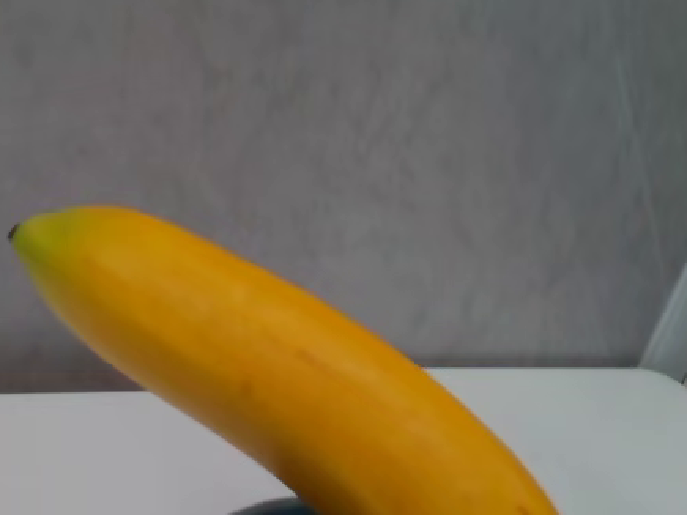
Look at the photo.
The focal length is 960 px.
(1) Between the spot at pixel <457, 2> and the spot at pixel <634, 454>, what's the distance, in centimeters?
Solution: 33.0cm
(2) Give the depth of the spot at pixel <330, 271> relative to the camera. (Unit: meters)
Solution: 0.608m
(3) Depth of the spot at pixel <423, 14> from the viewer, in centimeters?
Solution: 53.1cm
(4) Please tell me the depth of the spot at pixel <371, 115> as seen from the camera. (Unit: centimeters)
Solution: 55.5cm
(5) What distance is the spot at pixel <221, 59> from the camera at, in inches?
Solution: 19.6in
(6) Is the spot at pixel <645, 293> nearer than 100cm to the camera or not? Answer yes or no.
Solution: Yes
